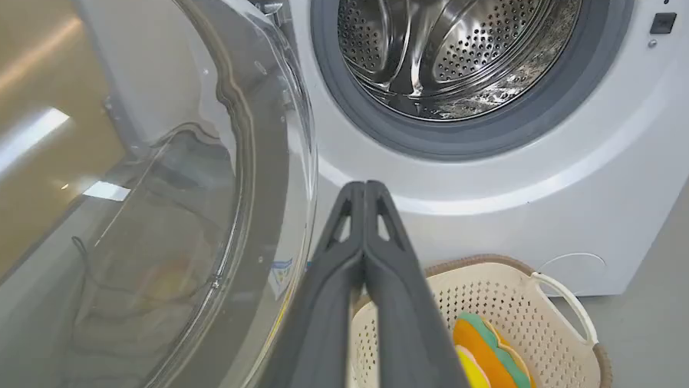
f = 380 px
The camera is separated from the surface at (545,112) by 428 millimetres.
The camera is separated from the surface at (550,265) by 569 millimetres.
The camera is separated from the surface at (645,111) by 406 millimetres.
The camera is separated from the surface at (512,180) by 493 millimetres.
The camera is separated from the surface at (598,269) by 568 millimetres.
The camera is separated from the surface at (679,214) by 758 millimetres.
